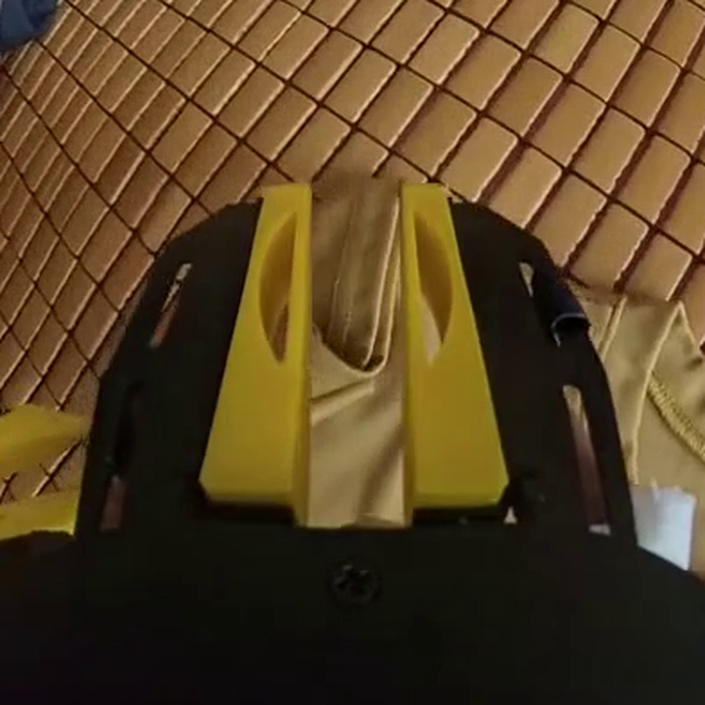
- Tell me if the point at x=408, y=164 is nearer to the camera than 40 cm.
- yes
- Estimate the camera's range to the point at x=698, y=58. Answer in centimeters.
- 21.7 cm
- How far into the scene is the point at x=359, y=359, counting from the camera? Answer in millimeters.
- 267 mm
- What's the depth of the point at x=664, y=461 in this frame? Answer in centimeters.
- 23.7 cm
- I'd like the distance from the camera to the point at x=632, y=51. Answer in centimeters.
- 22.8 cm
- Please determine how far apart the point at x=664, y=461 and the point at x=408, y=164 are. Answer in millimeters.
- 216 mm
